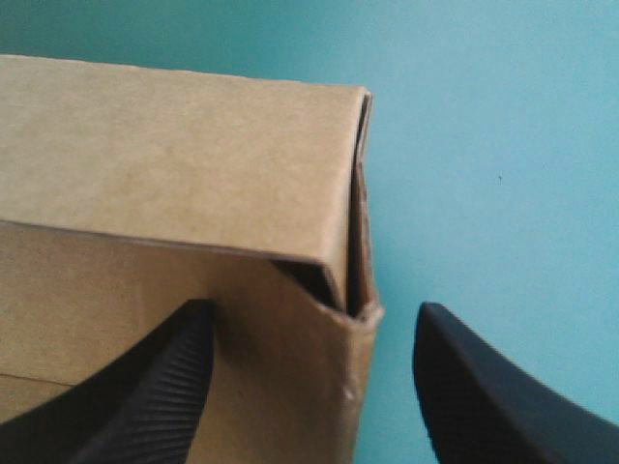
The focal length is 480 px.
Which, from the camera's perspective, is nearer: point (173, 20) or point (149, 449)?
point (149, 449)

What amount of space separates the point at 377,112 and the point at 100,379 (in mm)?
207

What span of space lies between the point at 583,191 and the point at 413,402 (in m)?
0.140

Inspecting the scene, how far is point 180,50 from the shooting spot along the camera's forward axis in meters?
0.270

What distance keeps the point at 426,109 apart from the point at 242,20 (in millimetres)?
113

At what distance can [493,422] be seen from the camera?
0.248ft

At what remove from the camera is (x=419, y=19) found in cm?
26.0

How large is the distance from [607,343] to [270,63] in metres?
0.229

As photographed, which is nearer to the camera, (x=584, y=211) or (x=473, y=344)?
(x=473, y=344)

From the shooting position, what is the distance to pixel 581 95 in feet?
0.827

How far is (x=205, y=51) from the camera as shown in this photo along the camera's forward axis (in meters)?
0.269

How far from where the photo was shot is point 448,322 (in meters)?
0.106

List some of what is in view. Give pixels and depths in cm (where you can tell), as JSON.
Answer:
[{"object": "teal-green cover", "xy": [503, 146], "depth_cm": 25.3}, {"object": "box", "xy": [174, 164]}]

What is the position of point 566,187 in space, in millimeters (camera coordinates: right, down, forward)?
(134, -12, 250)

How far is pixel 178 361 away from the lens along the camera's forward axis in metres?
0.094

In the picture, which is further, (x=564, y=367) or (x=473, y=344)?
(x=564, y=367)

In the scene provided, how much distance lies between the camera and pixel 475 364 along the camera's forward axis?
8.9 cm

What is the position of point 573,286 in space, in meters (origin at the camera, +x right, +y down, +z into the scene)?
(0.136, 0.040, 0.248)
